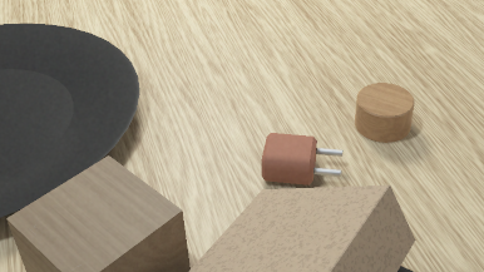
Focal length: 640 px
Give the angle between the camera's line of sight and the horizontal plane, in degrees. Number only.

41

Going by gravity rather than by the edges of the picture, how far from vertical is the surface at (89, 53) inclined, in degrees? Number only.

76

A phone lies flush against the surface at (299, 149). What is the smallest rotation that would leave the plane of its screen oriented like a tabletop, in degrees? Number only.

0

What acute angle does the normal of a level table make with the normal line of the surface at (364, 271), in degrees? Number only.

60

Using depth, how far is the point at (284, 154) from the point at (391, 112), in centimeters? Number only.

8.4

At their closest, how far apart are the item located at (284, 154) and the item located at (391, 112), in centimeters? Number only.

3.1

